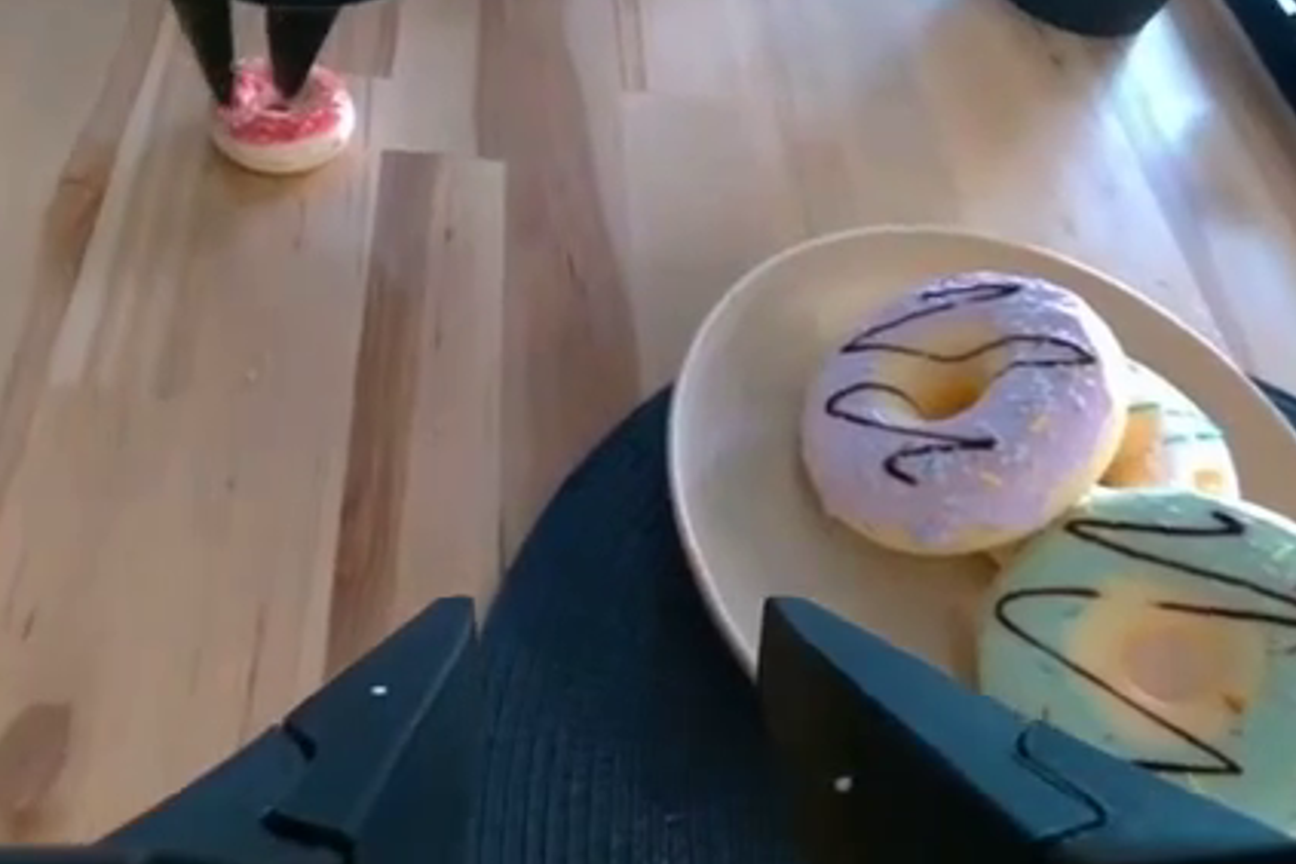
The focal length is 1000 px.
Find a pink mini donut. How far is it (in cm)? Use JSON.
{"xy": [274, 136], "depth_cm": 33.4}
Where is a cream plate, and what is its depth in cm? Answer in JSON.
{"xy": [764, 540], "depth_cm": 27.9}
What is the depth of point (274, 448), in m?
0.286
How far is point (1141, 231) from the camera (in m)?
0.392
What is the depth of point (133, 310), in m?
0.305
